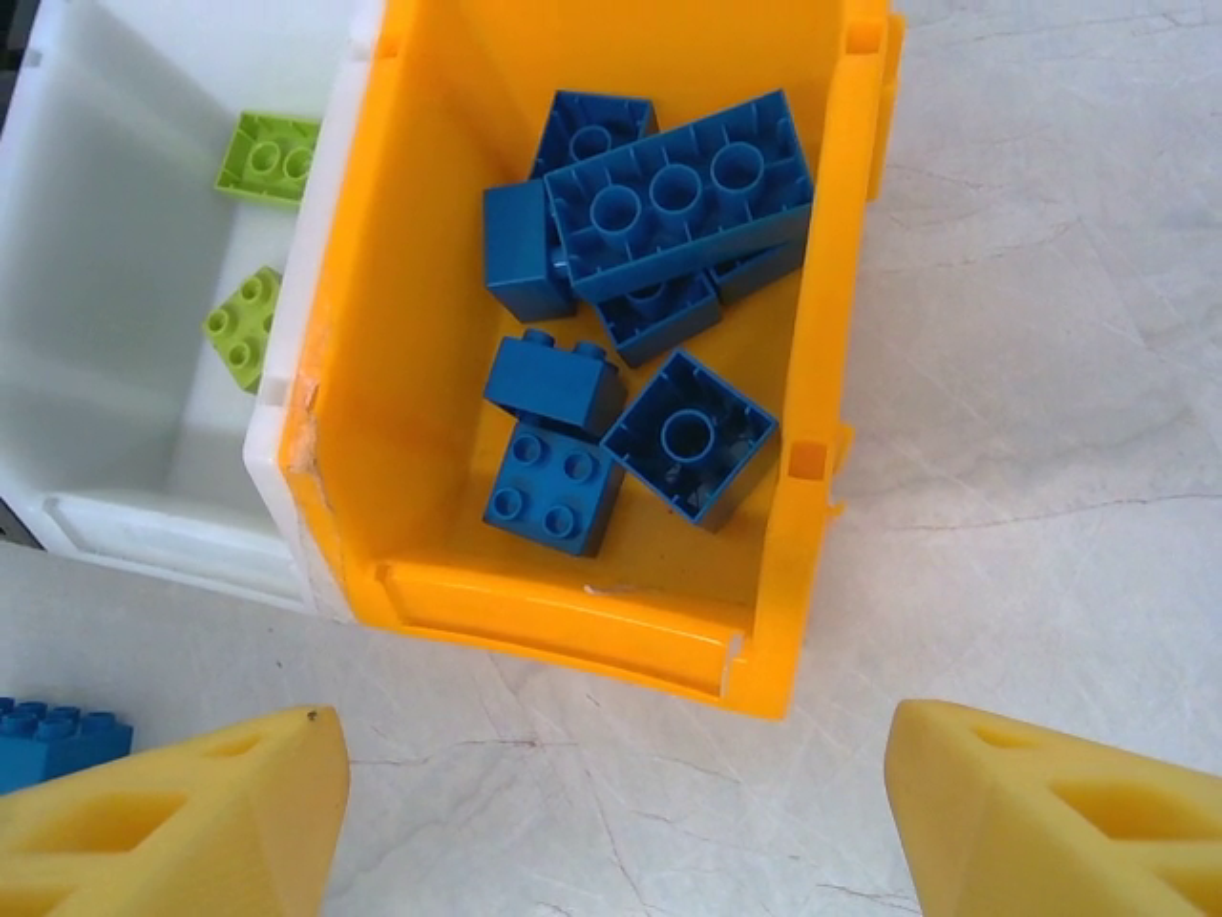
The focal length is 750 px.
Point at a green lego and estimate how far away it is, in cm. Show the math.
Location: (270, 157)
Edges: (256, 200), (278, 116)
Size in the image = sqrt((278 - 256)**2 + (200 - 116)**2) = 87 px
Real size ~ 3.2 cm
Distance from the camera = focal length * real size / size in the image = 750 * 3.2 / 87 = 27.6 cm
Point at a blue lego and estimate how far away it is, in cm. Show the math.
Location: (558, 482)
Edges: (500, 471), (610, 508)
Size in the image = sqrt((610 - 500)**2 + (508 - 471)**2) = 116 px
Real size ~ 3.4 cm
Distance from the camera = focal length * real size / size in the image = 750 * 3.4 / 116 = 22.0 cm
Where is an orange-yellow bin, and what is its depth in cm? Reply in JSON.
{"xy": [392, 447], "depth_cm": 20.2}
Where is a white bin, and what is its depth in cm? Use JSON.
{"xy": [125, 419], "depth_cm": 25.1}
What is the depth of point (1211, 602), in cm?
18.5
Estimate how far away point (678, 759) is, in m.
0.214
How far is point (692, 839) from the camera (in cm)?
20.9
